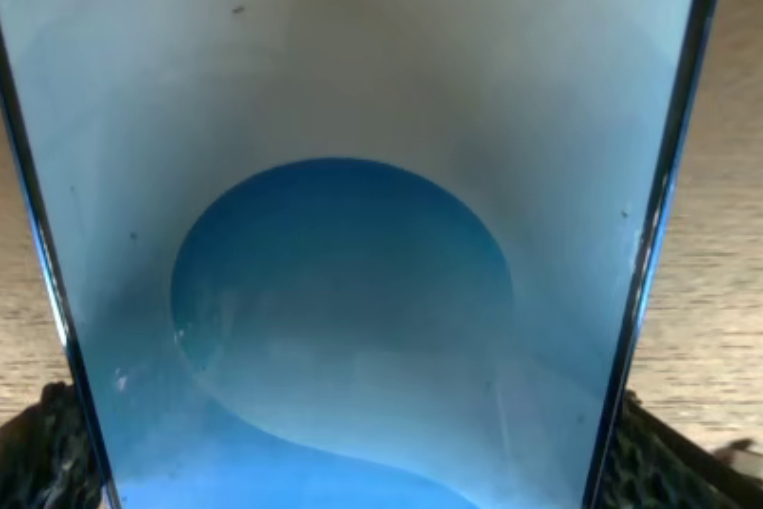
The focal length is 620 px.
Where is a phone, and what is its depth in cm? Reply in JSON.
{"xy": [348, 80], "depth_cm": 6.6}
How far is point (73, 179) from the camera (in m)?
0.071
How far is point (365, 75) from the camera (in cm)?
6.5
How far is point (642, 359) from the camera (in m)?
0.160
